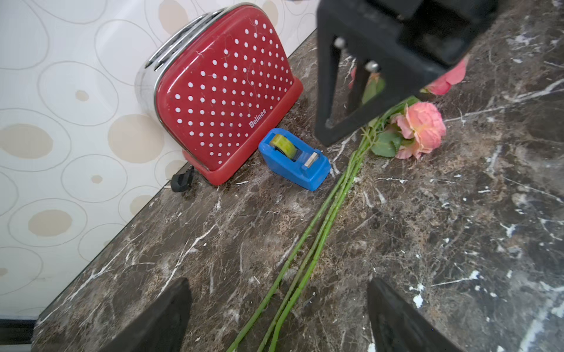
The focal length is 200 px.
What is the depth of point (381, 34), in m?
0.089
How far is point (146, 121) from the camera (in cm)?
44.0
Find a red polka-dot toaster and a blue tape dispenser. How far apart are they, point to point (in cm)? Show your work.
Red polka-dot toaster: at (218, 87), depth ≈ 30.4 cm
Blue tape dispenser: at (298, 162), depth ≈ 30.7 cm
Difference in the image plane ≈ 16.4 cm
Depth difference = 30.7 - 30.4 = 0.3 cm
Total distance = √(difference in the image plane² + depth difference²) = √(16.4² + 0.3²) = 16.4 cm
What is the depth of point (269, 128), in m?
0.394
